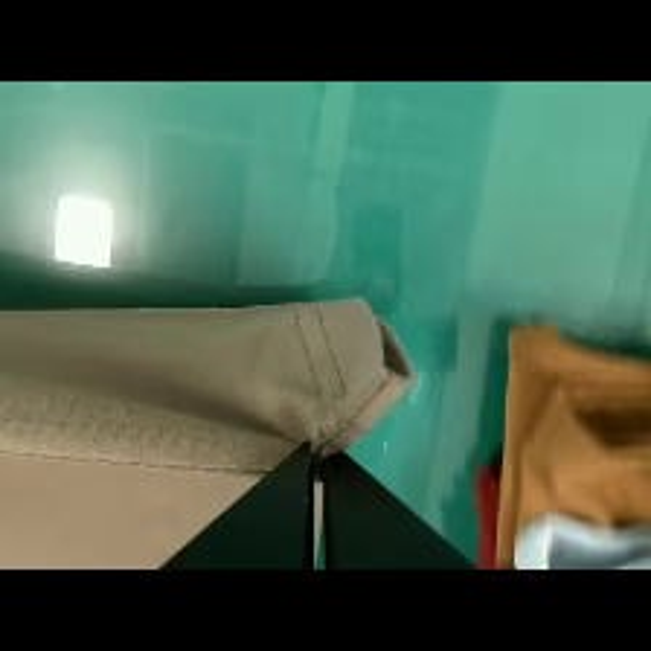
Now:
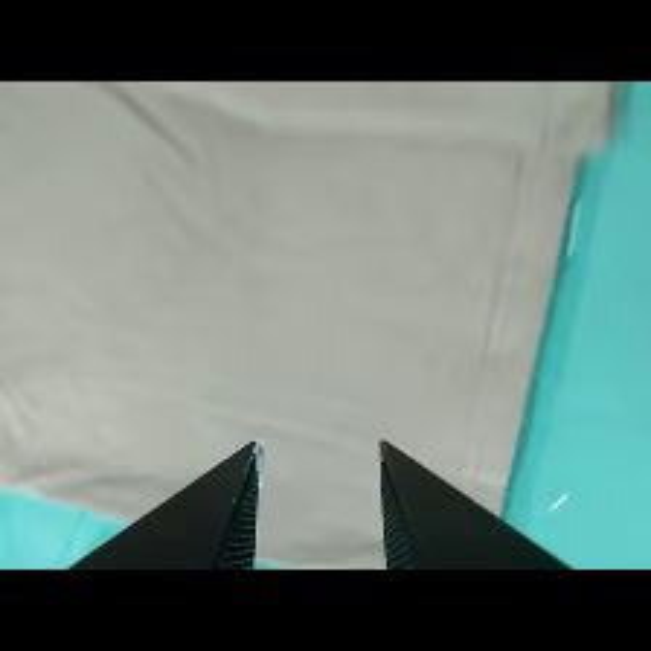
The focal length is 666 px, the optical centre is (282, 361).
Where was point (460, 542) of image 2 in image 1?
on the gripper
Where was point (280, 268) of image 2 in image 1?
out of view
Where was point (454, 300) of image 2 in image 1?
out of view
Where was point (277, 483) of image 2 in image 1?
out of view
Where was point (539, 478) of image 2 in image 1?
out of view
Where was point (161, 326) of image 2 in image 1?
out of view
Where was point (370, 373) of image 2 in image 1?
out of view
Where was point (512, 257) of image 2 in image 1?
out of view
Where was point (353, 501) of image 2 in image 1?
out of view
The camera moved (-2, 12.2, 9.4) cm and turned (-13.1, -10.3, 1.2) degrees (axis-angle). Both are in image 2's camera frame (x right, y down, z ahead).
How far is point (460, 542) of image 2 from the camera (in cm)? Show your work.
Match in image 1: it moves with the camera, so can't triangulate
Estimated depth ≈ 11.5 cm
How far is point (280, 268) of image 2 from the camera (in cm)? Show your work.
Match in image 1: out of view, so can't triangulate
Estimated depth ≈ 31.0 cm
